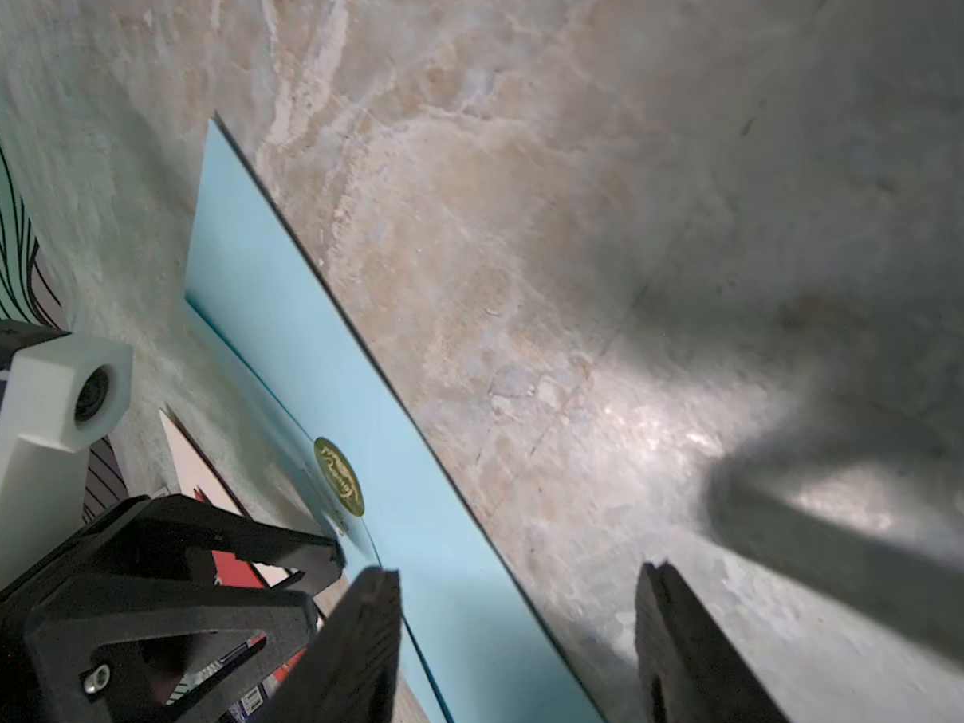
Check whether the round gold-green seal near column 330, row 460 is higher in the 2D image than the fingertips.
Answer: Yes.
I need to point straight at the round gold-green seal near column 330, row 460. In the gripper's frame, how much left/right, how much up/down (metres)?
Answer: Left 0.067 metres and down 0.055 metres.
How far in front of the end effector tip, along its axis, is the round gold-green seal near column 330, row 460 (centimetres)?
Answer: Approx. 8.9 centimetres.
